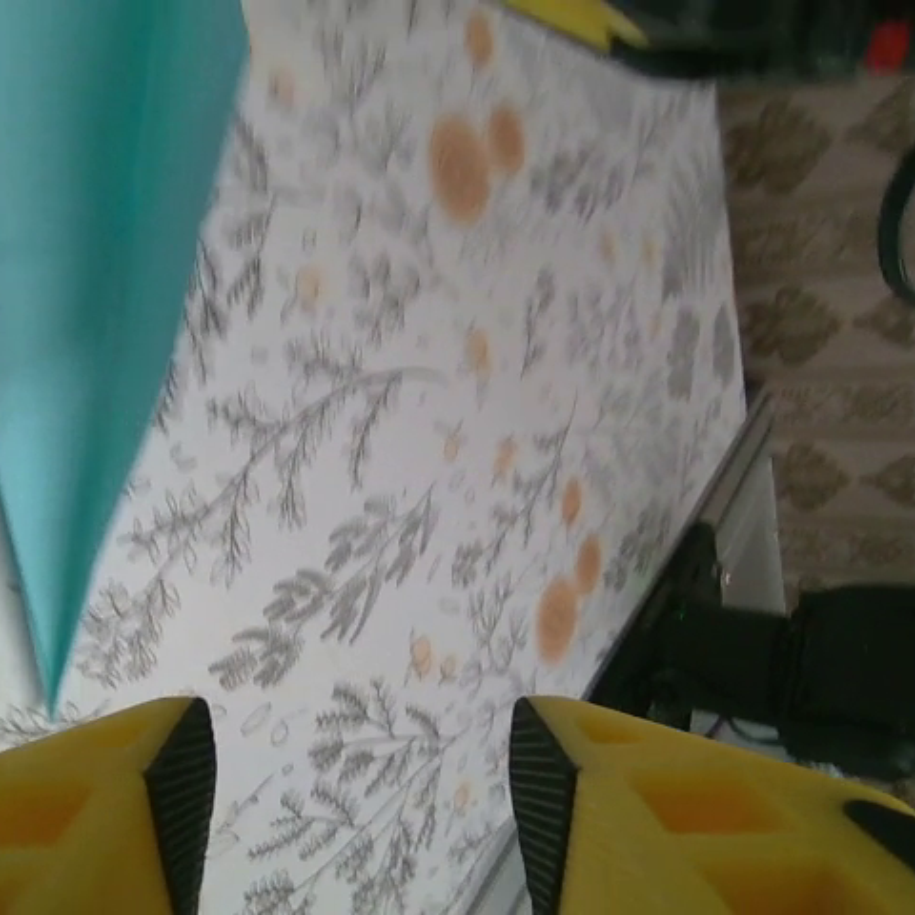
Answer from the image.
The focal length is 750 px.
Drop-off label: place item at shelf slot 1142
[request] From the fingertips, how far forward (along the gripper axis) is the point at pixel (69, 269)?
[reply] 9.1 centimetres
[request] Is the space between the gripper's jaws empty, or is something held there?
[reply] It is empty, with nothing held between the jaws.
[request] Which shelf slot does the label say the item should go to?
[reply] Slot 1142
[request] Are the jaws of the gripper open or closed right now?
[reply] They are open.
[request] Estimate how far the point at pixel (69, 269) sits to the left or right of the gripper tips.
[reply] 6.2 centimetres left
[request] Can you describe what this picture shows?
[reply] A gripper with yellow jaws and dark ribbed pads looks over a white surface printed with grey leafy sprigs and orange spots. A pointed teal shape lies along the left side. Black and yellow equipment shows at the top and right, next to a brown patterned fabric or carpet.
